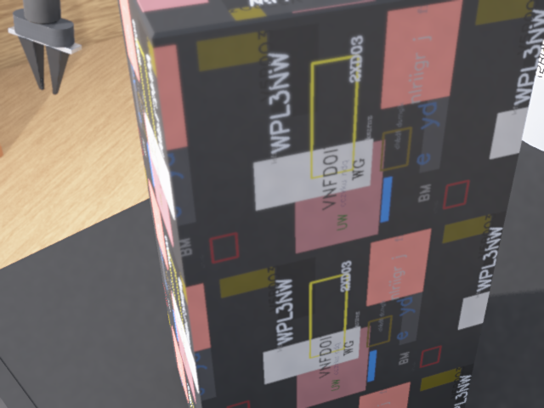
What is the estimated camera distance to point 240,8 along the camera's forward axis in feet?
0.48

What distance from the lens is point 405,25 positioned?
0.15m

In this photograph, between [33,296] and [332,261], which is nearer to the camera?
[332,261]

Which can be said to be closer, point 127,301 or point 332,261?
point 332,261

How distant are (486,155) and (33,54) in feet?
2.82

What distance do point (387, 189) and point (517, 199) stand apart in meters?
0.20

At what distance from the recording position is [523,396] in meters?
0.26

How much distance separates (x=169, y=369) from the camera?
274 mm

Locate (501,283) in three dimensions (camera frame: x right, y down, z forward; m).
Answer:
(0.100, 0.035, 0.307)

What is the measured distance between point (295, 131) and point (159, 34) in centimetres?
3.9

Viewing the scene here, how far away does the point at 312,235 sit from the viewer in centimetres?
18.0

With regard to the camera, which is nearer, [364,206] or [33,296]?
[364,206]

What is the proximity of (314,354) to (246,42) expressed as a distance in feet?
0.33

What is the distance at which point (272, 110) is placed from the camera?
0.508ft

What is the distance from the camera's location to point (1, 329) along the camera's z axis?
293 mm

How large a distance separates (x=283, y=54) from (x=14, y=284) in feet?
0.70

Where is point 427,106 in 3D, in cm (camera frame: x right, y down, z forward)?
(3.7, -2.3, 16.8)

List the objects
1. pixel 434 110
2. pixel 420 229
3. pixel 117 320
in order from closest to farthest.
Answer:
pixel 434 110 < pixel 420 229 < pixel 117 320

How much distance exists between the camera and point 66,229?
2454 mm

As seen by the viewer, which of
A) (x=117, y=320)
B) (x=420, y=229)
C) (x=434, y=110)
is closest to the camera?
(x=434, y=110)

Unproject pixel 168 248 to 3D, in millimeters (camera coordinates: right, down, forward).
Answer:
(-29, 13, 199)

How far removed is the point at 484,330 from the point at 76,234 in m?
0.19

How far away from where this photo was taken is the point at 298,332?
19.9cm
